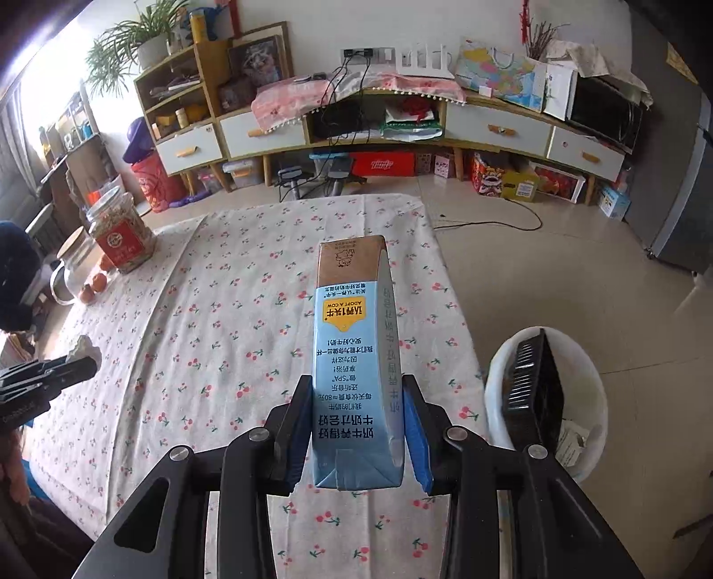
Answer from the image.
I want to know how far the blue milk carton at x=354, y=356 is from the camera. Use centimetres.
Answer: 10.5
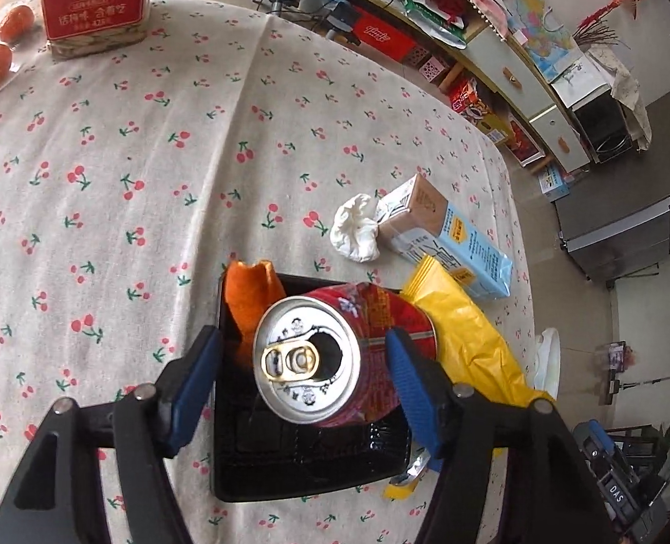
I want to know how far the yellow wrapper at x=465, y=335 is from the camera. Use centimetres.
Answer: 15.0
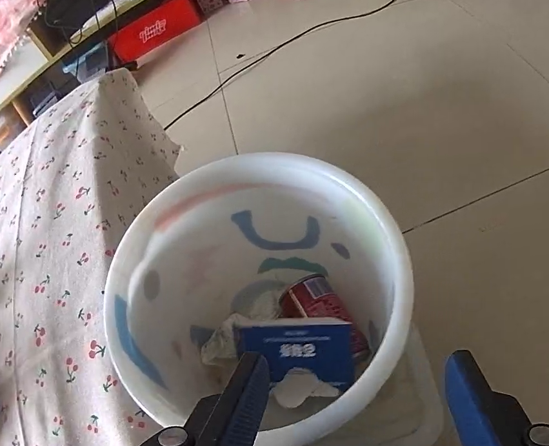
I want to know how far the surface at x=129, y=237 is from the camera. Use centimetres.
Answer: 25.1
